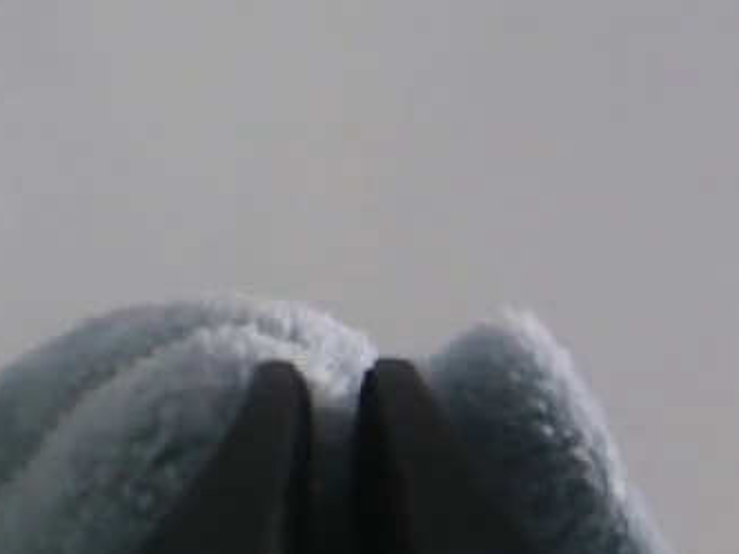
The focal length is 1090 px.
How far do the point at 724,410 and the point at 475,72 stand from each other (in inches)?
12.18

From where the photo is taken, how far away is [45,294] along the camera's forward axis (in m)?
0.671

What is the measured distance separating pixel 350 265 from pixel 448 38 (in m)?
0.159

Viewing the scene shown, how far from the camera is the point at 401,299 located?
2.337 ft

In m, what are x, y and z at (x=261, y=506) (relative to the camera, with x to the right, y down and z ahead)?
(-0.008, 0.018, 0.088)

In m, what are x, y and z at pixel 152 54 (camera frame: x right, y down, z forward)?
(-0.123, -0.125, 0.608)

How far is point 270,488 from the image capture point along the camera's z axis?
0.090 meters

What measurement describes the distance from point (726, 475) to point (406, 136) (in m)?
0.350

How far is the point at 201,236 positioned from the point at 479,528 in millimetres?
596

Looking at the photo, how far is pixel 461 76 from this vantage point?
640 millimetres

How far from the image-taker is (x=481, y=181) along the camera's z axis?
0.675 m

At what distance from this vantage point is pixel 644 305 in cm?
73.1

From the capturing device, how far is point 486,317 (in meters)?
0.720

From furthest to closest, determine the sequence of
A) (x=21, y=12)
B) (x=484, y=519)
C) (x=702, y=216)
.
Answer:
1. (x=702, y=216)
2. (x=21, y=12)
3. (x=484, y=519)

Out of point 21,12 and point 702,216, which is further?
point 702,216

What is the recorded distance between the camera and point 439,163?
66.7cm

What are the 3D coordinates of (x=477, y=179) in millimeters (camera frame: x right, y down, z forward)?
(66, -60, 674)

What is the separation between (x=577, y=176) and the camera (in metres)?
0.679

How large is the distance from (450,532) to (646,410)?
2.332 feet

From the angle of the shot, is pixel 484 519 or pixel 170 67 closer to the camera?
pixel 484 519

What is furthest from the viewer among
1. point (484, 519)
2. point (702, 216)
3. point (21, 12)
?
point (702, 216)

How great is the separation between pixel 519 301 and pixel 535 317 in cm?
1.4

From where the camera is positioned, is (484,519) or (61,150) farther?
(61,150)
